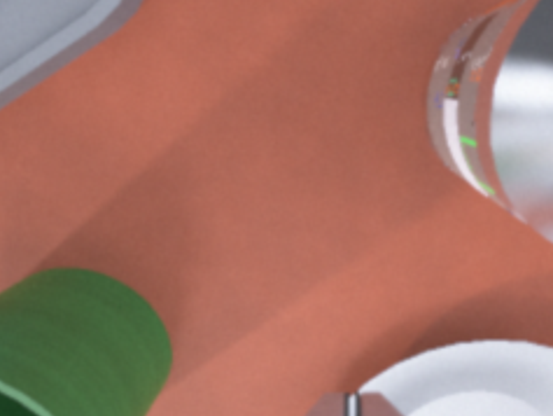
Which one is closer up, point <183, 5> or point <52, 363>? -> Point <52, 363>.
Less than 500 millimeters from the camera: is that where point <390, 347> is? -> Yes.
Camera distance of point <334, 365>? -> ~225 millimeters.
